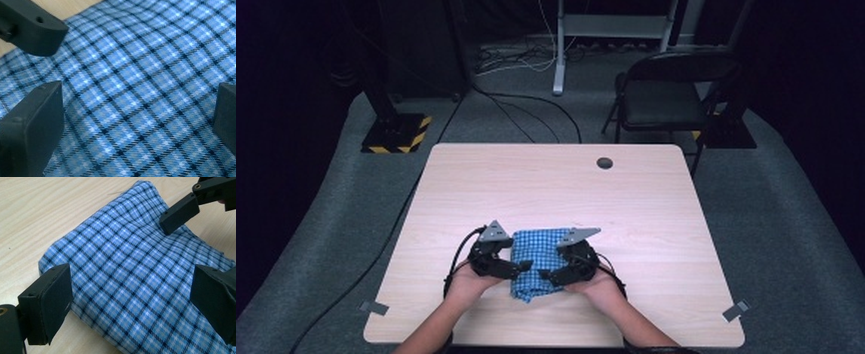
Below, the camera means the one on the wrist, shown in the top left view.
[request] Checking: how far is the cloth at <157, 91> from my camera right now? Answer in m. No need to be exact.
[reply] 0.10 m
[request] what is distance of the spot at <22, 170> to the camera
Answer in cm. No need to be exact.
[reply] 6 cm
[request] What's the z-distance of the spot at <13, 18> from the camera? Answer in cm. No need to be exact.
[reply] 8 cm
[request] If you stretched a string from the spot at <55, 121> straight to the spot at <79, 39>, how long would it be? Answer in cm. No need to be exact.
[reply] 5 cm
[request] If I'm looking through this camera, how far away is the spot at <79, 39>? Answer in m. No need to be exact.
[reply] 0.12 m
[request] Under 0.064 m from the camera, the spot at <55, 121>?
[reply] no
